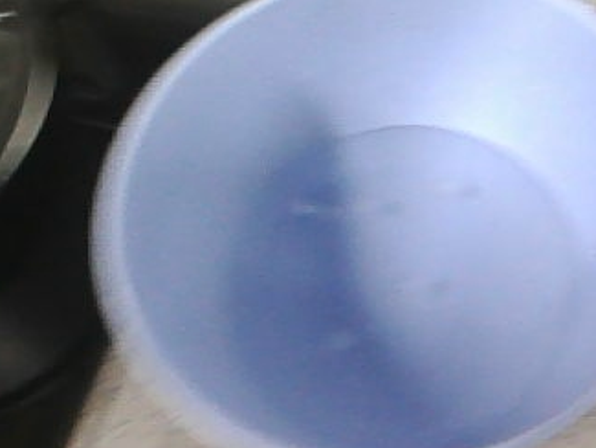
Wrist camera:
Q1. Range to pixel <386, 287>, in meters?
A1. Maybe 0.286 meters.

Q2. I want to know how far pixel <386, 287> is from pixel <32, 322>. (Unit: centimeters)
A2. Roughly 11.9 centimeters.

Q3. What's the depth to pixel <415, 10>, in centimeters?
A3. Maybe 26.6 centimeters.

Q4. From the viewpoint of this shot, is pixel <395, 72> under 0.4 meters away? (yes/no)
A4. yes

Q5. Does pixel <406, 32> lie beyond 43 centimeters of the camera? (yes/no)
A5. no

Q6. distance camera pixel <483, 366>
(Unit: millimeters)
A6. Approximately 261 millimeters.

